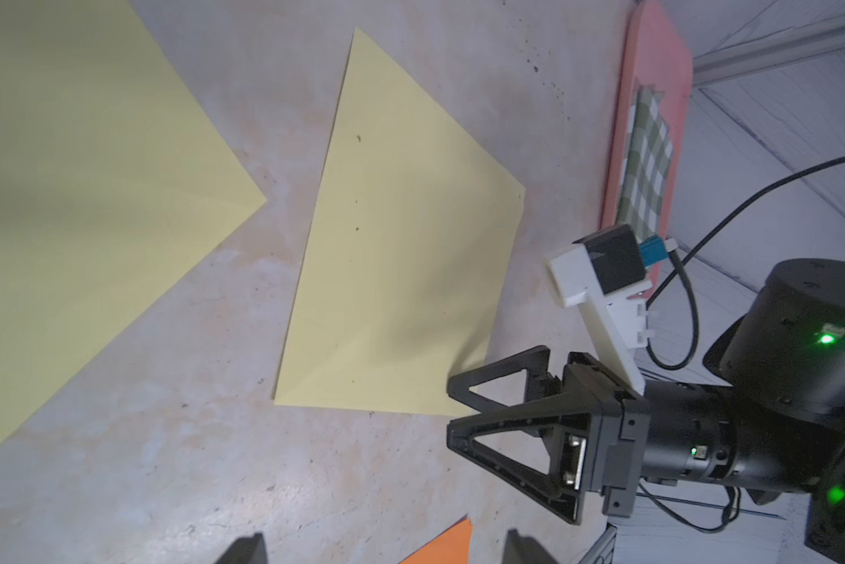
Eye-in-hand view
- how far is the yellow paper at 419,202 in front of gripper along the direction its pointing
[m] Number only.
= 0.194
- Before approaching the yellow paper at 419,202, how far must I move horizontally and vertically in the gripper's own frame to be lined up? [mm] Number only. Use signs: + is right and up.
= +31, +47
